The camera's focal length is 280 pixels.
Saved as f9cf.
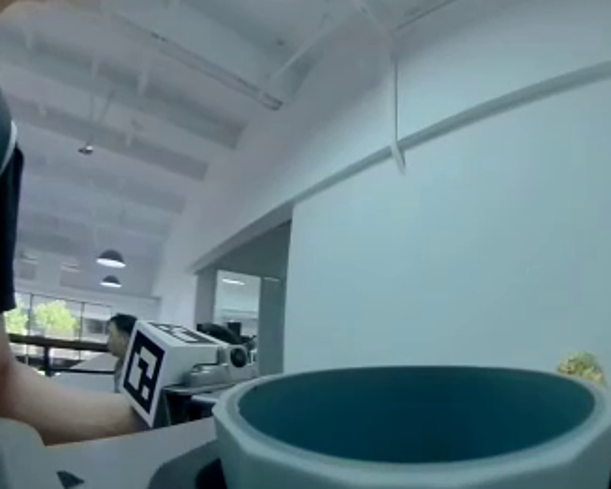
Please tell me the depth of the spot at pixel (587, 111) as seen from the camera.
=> Roughly 0.653 m
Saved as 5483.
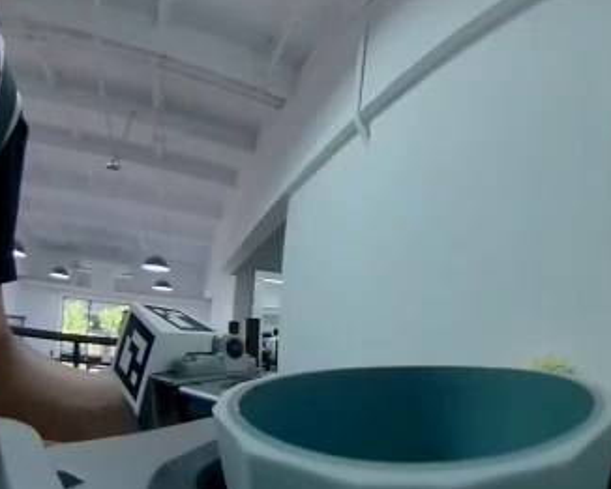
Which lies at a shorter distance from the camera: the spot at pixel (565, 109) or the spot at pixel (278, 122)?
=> The spot at pixel (565, 109)
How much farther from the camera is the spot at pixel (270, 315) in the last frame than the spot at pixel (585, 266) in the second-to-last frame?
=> 5.527 m
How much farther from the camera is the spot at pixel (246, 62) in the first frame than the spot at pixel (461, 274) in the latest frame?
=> 1.850 m
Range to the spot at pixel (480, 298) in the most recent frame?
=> Roughly 0.582 m
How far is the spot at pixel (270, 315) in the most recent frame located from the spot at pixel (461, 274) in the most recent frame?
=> Roughly 5.758 m
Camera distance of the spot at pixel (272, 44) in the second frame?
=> Roughly 2.401 m
